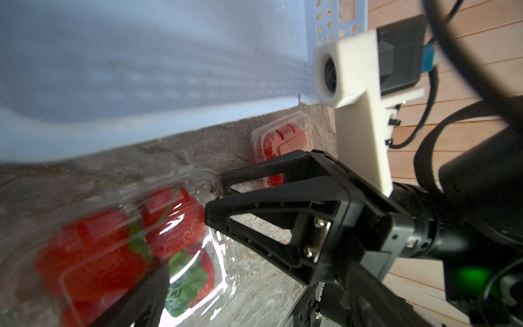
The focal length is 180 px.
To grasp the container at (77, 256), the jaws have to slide left.
